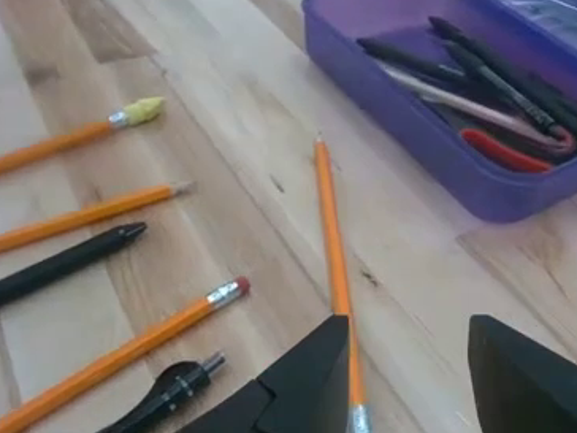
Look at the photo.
> Which sits closer to the camera, the point at <547, 11> or the point at <116, 405>, in this frame?
The point at <116, 405>
> Find which of the point at <534, 15> and the point at <241, 262> lies farther from the camera.
The point at <534, 15>
> At what distance from the camera does the point at <262, 172> appear? Round it.
0.29 metres
> Which one is more in the foreground, the point at <341, 376> or the point at <225, 205>?
The point at <341, 376>
